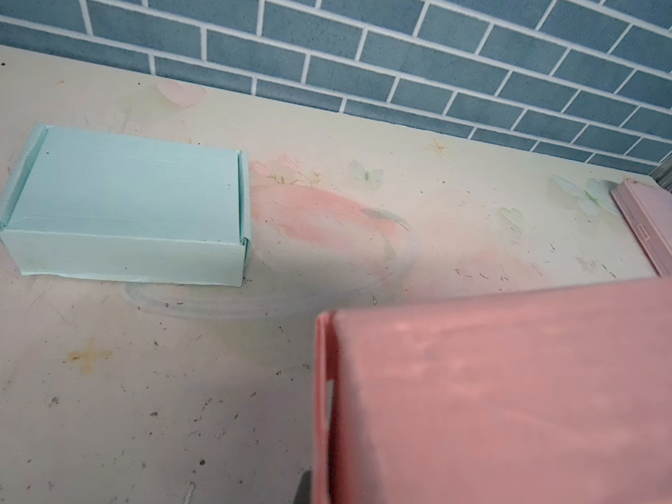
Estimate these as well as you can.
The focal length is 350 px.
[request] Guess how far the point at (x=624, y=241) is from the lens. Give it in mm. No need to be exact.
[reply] 507
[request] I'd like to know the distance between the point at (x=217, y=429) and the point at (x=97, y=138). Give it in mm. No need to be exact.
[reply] 230
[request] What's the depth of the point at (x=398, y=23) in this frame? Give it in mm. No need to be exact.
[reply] 457
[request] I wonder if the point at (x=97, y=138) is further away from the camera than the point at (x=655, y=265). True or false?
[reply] false
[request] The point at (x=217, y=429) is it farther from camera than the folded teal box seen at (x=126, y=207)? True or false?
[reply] false
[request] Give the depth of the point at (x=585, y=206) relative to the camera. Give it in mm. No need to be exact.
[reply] 532
